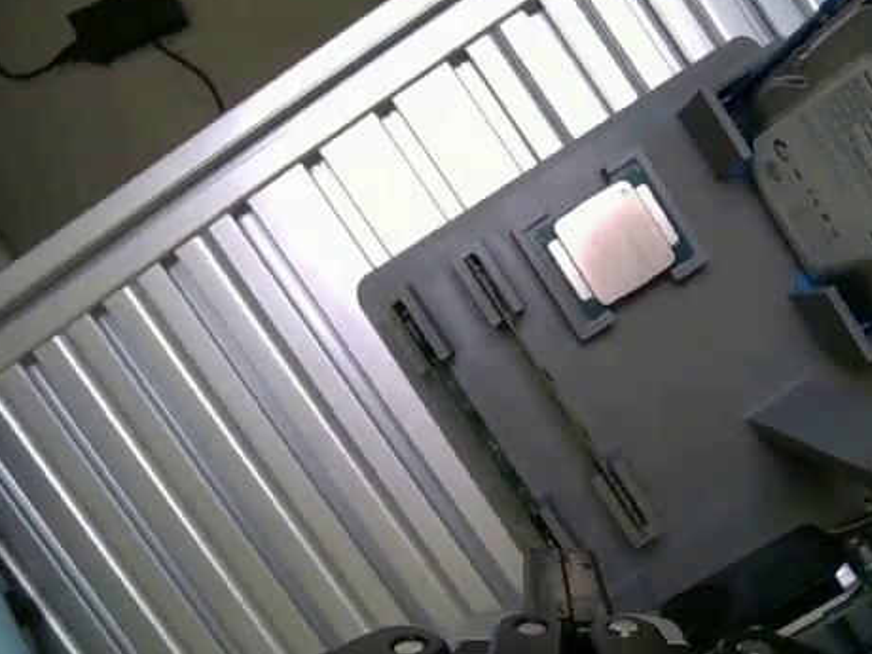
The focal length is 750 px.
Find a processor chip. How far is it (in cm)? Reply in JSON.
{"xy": [617, 241], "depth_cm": 31.3}
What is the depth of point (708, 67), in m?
0.325
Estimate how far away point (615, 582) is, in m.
0.331
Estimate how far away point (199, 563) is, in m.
0.344
